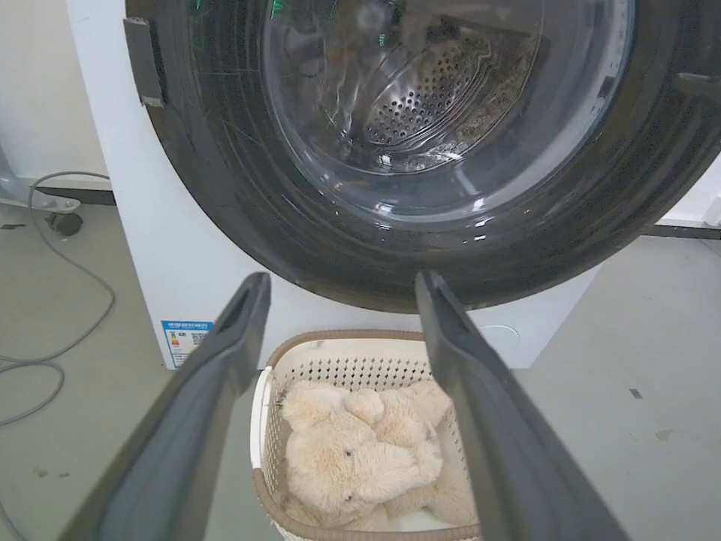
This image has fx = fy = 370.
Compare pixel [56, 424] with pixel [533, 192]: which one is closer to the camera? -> Pixel [533, 192].
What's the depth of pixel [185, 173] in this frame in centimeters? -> 33.3 centimeters.
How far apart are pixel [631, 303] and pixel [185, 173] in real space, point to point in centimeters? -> 101.7 centimeters.
